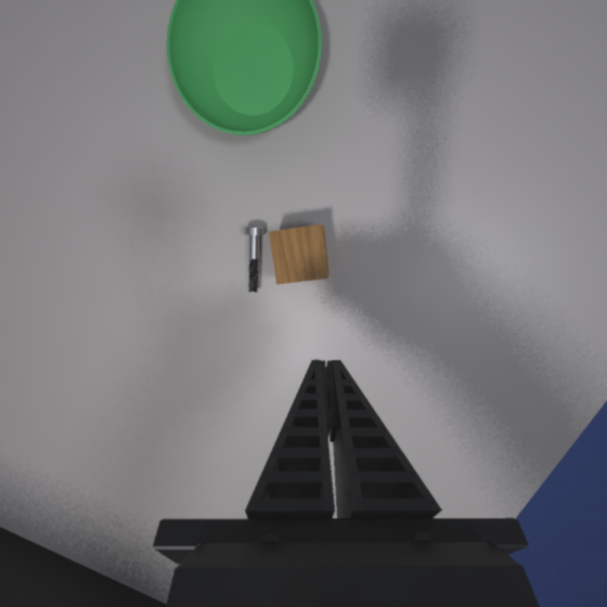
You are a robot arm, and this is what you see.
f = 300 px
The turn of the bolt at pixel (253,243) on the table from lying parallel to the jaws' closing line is 89°.
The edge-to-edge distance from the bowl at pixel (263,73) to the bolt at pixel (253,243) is 2 inches.
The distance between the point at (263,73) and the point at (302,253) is 5 inches.
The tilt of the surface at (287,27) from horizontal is 42°.
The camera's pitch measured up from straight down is 13°.
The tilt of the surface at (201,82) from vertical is 45°.
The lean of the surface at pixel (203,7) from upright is 37°.
